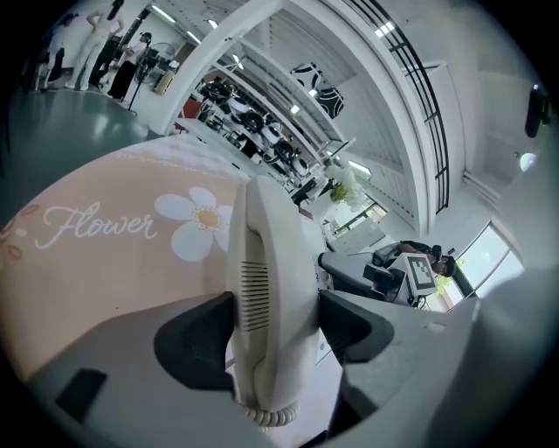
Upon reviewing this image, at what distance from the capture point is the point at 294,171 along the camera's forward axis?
1.71 meters

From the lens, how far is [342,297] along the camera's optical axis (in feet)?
0.24

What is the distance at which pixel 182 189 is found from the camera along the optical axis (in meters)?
0.22

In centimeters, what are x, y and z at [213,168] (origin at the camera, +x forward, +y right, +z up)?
(35.3, -19.0, 16.9)

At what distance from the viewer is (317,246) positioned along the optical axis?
0.669 feet

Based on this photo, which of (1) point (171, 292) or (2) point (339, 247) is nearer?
(1) point (171, 292)

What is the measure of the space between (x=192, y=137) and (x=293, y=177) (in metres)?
1.51

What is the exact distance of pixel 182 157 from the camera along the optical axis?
0.912 ft

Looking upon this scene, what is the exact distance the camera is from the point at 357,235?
350.7 centimetres

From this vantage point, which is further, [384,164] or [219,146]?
[384,164]

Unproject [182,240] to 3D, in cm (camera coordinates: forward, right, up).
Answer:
(16.8, -13.7, -2.2)

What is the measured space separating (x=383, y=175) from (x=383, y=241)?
5.874 feet

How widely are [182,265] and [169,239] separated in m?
0.04

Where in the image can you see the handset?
(266, 290)

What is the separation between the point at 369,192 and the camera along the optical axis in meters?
4.21

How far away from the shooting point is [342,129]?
293.9 cm

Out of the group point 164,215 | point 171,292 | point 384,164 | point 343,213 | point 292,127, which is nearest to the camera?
point 171,292

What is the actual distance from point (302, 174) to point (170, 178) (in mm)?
1723

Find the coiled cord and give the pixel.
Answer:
(272, 417)
